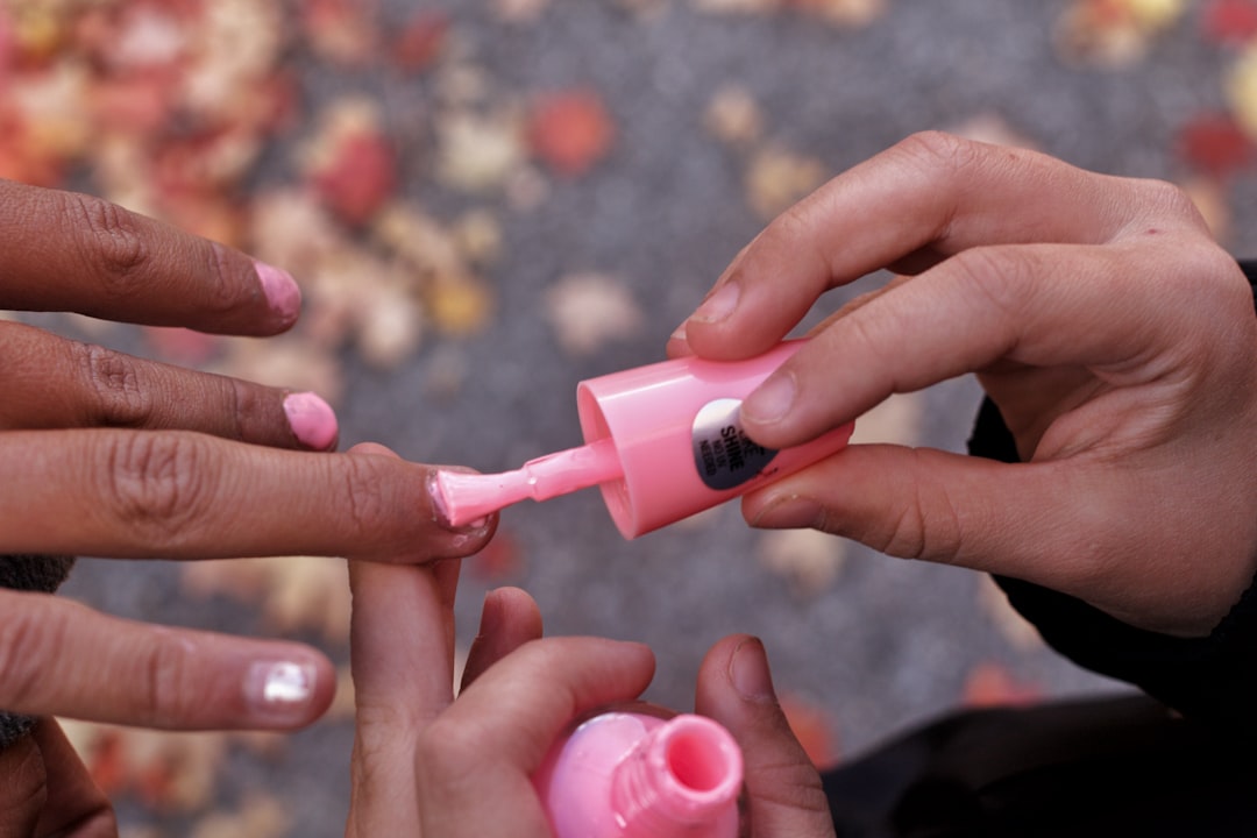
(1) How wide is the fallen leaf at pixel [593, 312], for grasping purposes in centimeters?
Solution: Approximately 4.9 cm.
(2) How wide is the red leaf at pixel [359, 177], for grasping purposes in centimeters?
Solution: Approximately 4.6 cm.
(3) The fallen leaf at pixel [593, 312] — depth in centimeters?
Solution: Approximately 70.3 cm.
